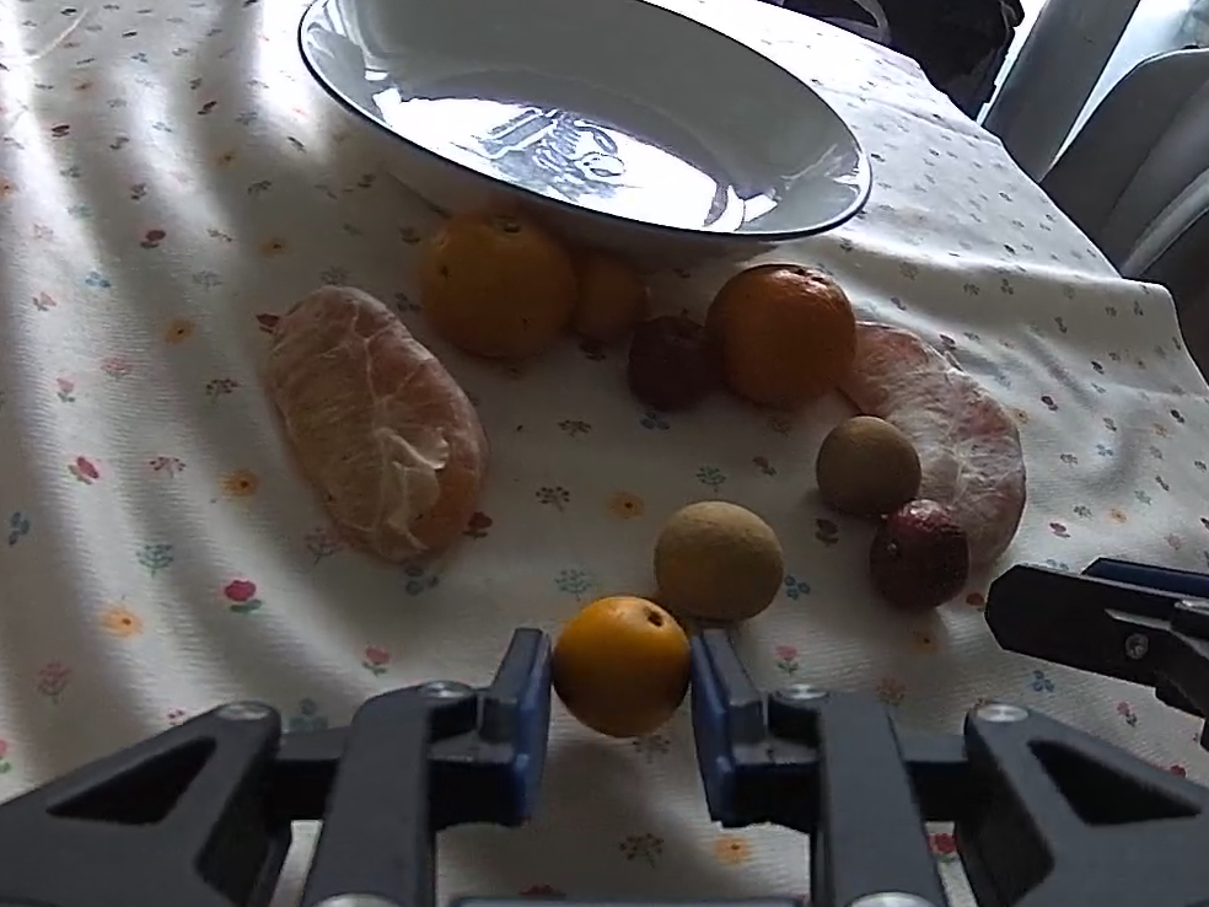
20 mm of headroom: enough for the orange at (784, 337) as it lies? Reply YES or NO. NO
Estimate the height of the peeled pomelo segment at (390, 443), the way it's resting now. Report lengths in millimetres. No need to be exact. It stands 20 mm high.
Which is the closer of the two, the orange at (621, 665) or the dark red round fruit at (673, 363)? Going with the orange.
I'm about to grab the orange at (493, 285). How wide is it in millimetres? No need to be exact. Something like 40 mm.
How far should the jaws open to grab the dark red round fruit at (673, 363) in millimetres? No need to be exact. 24 mm wide.
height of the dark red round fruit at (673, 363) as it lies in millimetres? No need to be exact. It stands 18 mm high.
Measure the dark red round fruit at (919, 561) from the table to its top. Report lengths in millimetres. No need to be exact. I'd say 21 mm.
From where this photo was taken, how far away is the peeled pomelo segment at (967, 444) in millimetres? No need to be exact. It's roughly 244 mm from the lens.
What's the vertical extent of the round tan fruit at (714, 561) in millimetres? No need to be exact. It's 20 mm tall.
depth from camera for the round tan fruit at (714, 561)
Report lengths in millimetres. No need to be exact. Depth: 187 mm.
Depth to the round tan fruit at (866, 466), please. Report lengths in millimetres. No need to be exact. It's about 226 mm away.
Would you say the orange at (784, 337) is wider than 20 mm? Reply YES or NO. YES
